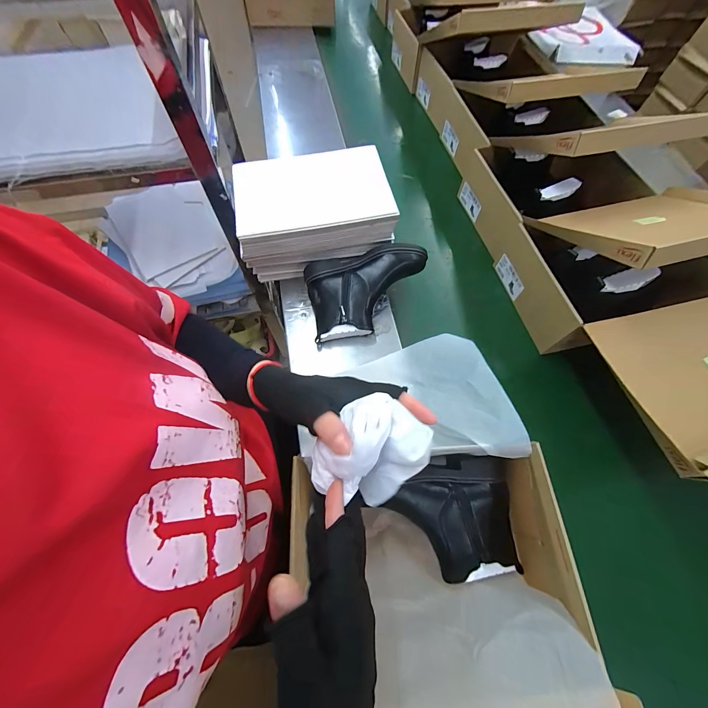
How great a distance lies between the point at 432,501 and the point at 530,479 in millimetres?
150

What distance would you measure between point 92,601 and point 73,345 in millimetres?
147

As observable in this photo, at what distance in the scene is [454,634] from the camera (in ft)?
1.156

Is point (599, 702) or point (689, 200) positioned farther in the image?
point (689, 200)

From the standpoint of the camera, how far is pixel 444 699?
0.303m

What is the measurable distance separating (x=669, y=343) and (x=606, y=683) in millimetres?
500

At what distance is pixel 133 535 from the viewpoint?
0.189m

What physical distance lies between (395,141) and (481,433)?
0.922 metres

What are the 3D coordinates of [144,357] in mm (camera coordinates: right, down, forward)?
(-165, 3, 234)

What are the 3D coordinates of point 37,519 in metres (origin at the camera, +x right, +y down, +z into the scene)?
(-0.157, 0.082, 0.148)

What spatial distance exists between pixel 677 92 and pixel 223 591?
108.13 inches

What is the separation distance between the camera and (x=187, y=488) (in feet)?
0.763

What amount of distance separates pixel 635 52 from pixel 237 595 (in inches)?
66.19

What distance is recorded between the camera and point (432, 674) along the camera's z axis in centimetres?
31.8

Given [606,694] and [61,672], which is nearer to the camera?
[61,672]

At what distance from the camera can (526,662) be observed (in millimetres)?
326

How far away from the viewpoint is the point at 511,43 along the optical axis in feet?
3.083

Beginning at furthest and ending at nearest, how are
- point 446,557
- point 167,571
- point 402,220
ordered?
1. point 402,220
2. point 446,557
3. point 167,571

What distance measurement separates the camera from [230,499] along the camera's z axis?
26.2 centimetres

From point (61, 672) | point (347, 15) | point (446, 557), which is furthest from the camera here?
point (347, 15)

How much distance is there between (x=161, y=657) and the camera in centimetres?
17.4

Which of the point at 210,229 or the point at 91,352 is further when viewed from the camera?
the point at 210,229

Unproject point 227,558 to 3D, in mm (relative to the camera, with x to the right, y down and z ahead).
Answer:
(-101, 162, 236)
